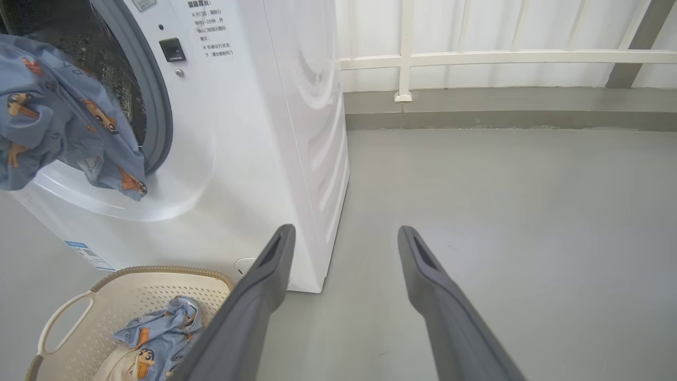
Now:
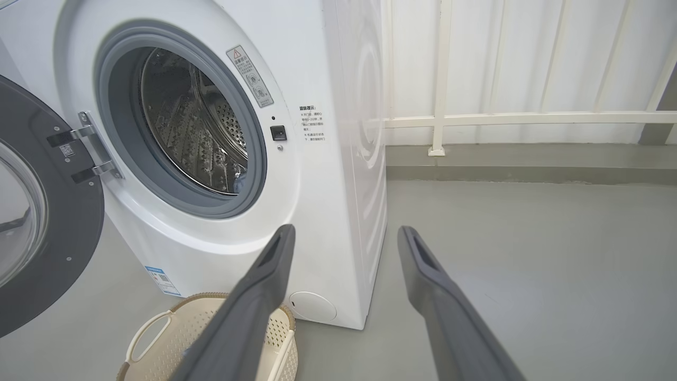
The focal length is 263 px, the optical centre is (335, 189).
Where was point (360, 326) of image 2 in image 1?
[317, 289]
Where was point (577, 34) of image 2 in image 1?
out of view
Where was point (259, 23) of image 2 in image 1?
out of view
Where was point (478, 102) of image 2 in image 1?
[447, 41]
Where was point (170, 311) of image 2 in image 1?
[91, 291]
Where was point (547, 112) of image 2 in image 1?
[519, 51]
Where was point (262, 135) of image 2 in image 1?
[153, 55]
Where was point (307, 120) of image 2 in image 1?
[202, 23]
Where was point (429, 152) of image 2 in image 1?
[395, 98]
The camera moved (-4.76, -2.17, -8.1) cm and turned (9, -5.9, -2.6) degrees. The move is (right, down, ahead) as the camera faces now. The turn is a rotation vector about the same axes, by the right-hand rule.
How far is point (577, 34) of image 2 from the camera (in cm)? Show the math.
Match in image 1: out of view, so can't triangulate
Estimated depth ≈ 81.6 cm
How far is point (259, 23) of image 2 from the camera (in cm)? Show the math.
Match in image 1: out of view, so can't triangulate
Estimated depth ≈ 28.7 cm
